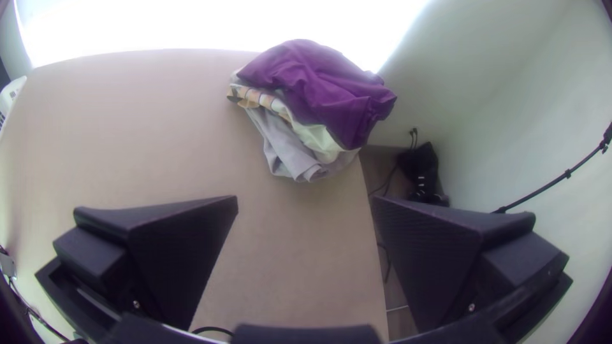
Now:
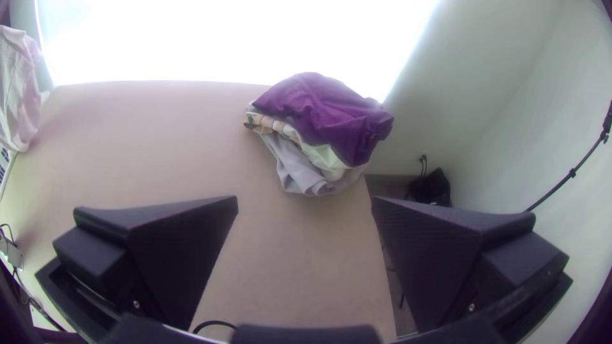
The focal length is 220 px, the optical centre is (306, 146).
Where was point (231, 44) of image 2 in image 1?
[216, 8]
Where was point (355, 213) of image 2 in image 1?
[349, 199]
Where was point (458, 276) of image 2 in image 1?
on the gripper
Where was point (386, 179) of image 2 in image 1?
[374, 150]
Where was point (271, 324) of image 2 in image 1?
[263, 321]
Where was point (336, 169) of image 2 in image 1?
[331, 151]
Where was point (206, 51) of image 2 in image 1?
[188, 15]
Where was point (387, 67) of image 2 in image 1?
[385, 37]
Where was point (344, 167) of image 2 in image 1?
[339, 150]
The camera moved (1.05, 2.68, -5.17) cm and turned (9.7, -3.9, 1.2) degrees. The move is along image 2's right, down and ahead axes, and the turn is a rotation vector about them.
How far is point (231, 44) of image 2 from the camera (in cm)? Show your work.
Match in image 1: (216, 8)
Lens distortion: too large to triangulate
Depth ≈ 71.5 cm
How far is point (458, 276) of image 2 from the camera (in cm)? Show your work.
Match in image 1: it moves with the camera, so can't triangulate
Depth ≈ 4.4 cm
